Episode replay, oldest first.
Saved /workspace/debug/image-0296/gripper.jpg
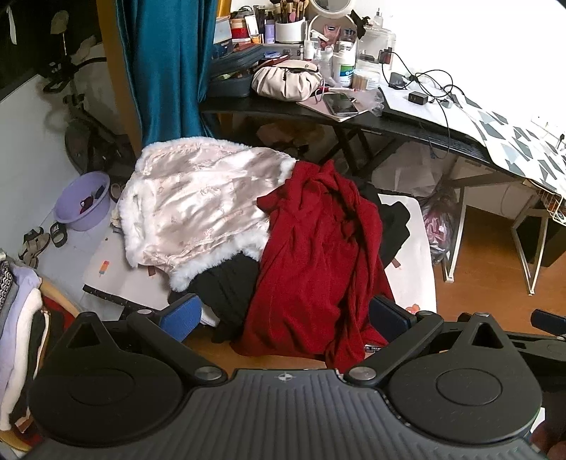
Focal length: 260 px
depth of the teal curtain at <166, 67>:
568 millimeters
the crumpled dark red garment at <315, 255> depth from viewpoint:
529 millimeters
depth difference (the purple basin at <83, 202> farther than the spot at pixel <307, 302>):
915 millimeters
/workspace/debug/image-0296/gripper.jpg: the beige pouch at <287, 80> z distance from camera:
704 millimeters
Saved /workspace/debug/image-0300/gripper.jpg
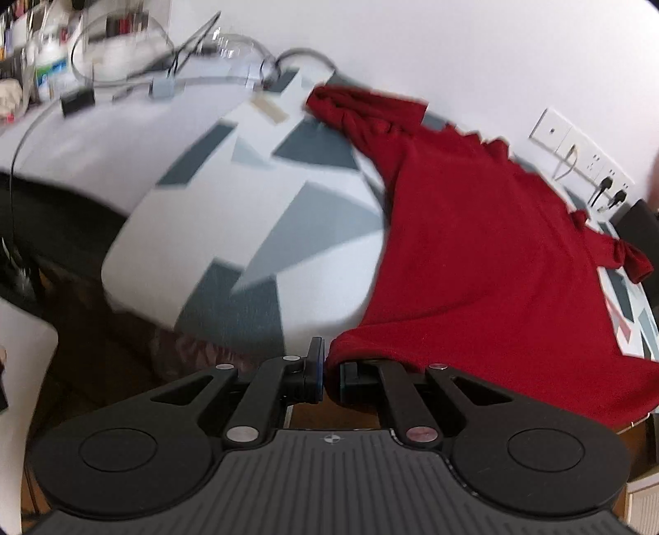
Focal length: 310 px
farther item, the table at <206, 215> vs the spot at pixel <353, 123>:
The spot at pixel <353, 123>
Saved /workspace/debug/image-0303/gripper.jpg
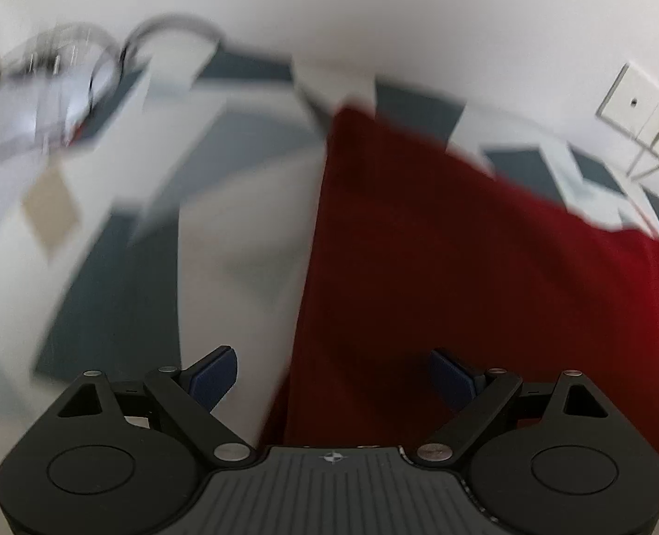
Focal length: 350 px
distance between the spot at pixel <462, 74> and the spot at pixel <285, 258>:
305 millimeters
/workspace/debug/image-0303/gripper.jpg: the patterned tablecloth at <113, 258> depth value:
189 millimeters
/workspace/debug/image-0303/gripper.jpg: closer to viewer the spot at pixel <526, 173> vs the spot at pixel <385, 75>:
The spot at pixel <526, 173>
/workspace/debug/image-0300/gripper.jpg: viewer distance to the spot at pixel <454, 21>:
417 millimeters
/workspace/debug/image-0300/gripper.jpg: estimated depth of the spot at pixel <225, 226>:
249 millimeters
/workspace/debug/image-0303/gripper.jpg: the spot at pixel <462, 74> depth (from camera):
328 millimeters
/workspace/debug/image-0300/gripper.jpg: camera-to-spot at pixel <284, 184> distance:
303 millimeters
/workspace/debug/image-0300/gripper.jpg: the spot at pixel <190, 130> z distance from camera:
300 millimeters
